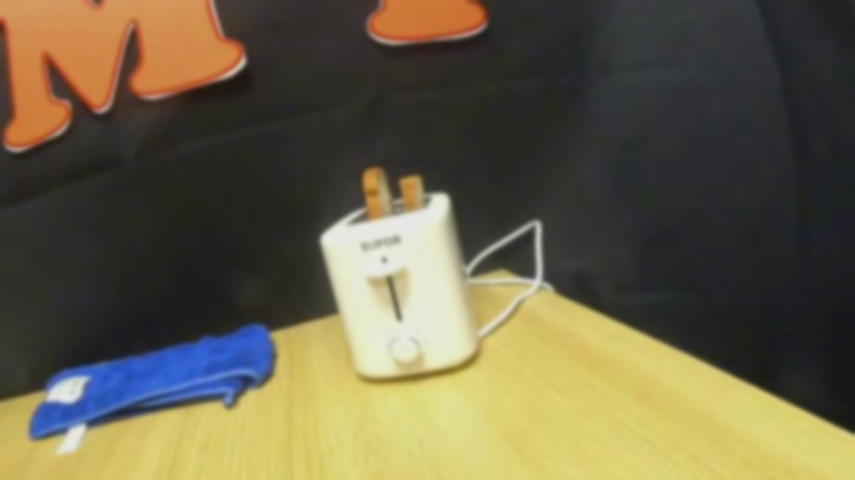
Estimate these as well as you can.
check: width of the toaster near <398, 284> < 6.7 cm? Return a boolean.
False
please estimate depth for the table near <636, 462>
26.0 cm.
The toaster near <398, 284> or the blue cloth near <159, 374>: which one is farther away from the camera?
The blue cloth.
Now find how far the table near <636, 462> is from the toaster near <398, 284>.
25.9 cm.
